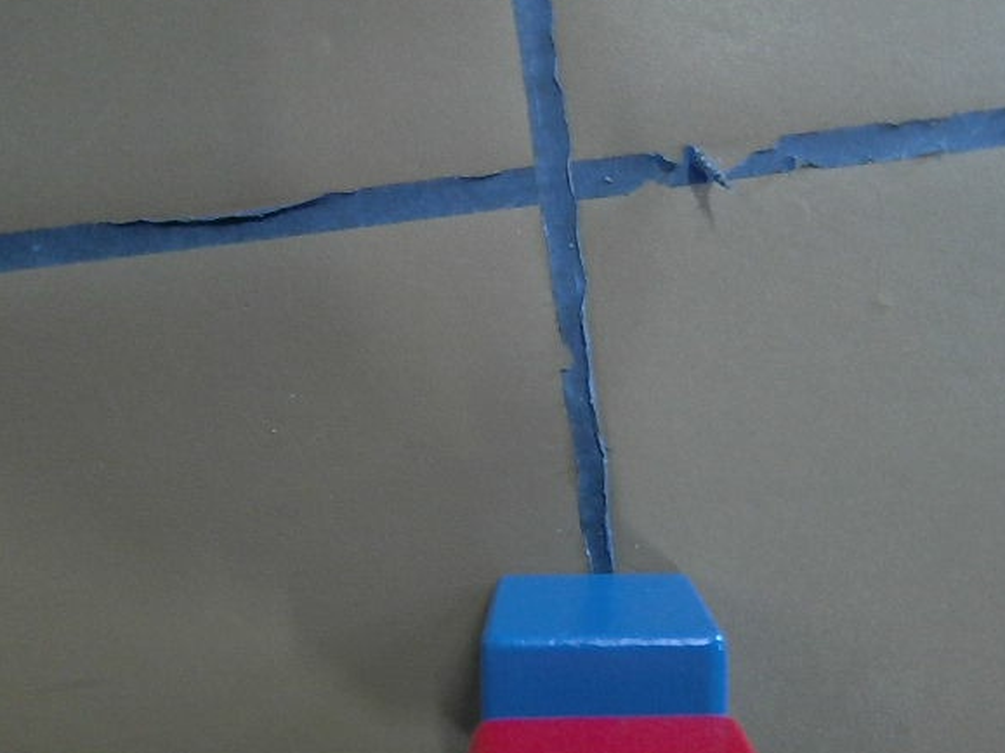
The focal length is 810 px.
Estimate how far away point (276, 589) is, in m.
0.210
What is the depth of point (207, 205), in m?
0.207
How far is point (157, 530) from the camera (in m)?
0.209
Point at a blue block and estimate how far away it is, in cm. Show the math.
Location: (577, 646)
Edges: (483, 647), (724, 643)
Size in the image = √((724 − 483)² + (647 − 643)²) = 241 px
Real size ≈ 4.8 cm
Depth = focal length × real size ÷ size in the image = 810 × 4.8 ÷ 241 = 16.1 cm
